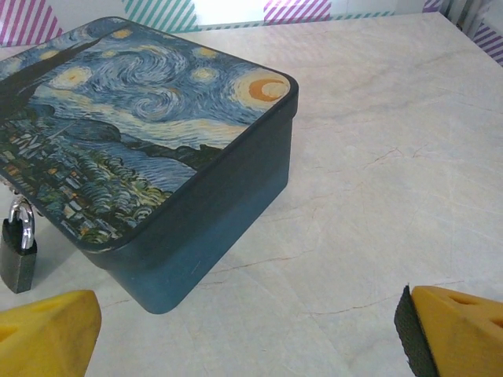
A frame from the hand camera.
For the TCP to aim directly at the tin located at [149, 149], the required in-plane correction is 0.044 meters left and 0.029 meters up.
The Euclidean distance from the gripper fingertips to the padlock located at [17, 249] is 0.140 meters.
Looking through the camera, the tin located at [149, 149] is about 0.133 meters away.
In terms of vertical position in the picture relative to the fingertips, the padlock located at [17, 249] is further up.
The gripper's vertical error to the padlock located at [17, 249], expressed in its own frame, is 0.027 meters down.
